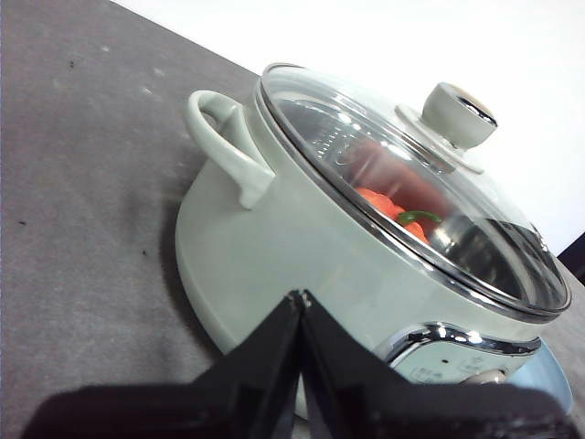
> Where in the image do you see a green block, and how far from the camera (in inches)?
not in frame
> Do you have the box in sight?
no
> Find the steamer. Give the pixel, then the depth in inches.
(292, 248), 7.8in
